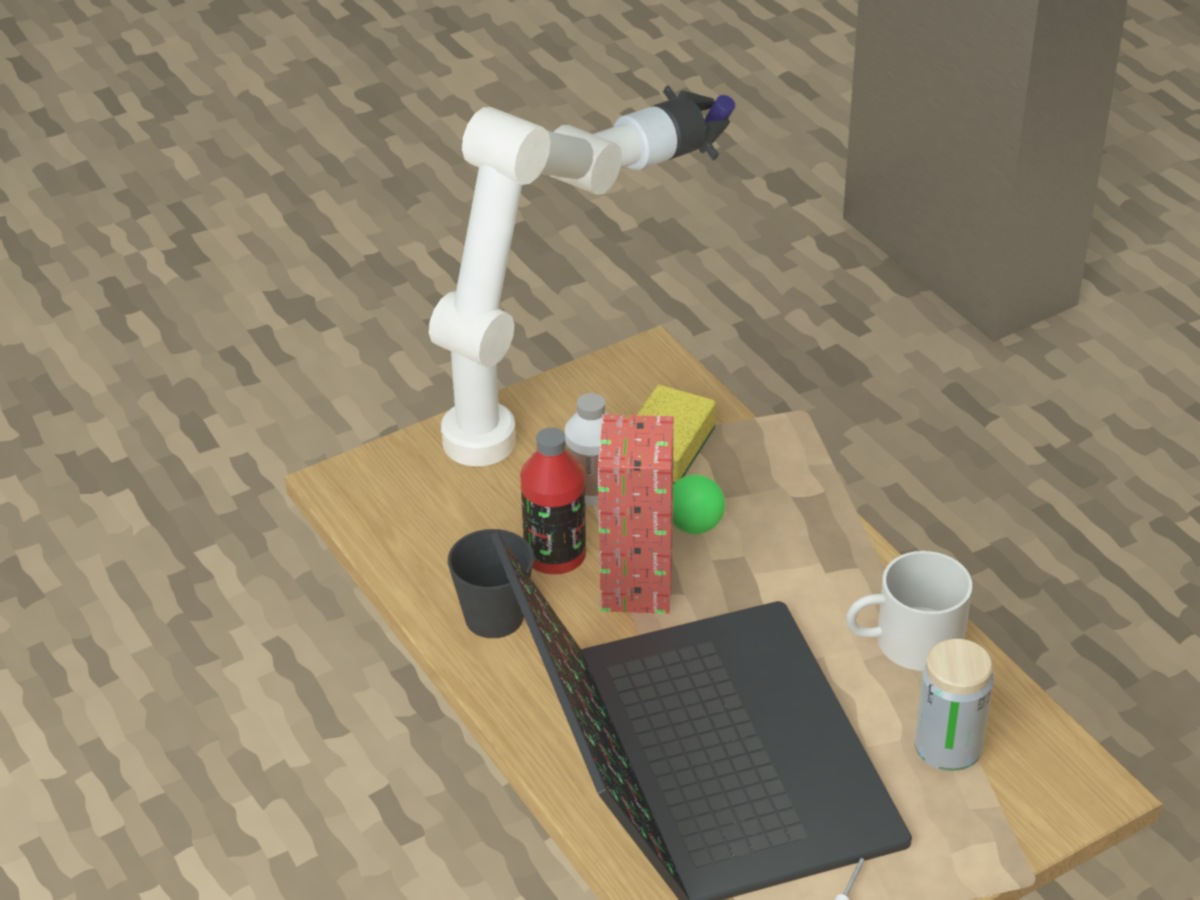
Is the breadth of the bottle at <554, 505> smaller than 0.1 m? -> yes
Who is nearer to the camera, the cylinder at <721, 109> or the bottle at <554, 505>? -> The bottle is the nearer one.
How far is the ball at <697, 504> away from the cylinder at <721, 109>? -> Approximately 0.6 m.
